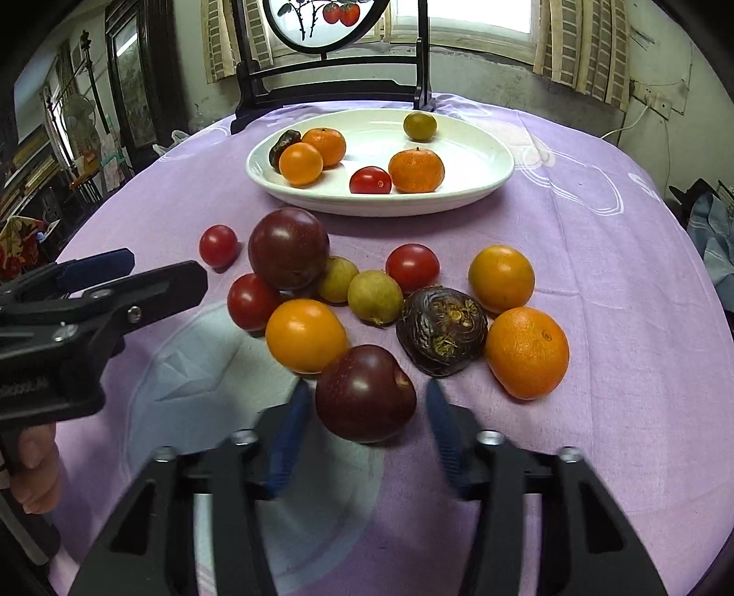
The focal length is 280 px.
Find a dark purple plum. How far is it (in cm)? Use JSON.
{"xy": [366, 393], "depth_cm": 9.6}
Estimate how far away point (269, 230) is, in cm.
12.5
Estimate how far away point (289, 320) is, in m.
0.12
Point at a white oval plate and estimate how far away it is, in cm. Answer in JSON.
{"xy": [459, 195], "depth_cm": 16.3}
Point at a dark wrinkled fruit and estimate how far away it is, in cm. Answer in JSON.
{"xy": [442, 330], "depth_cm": 12.0}
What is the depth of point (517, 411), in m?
0.12
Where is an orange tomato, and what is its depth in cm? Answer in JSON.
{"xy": [306, 336], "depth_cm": 11.7}
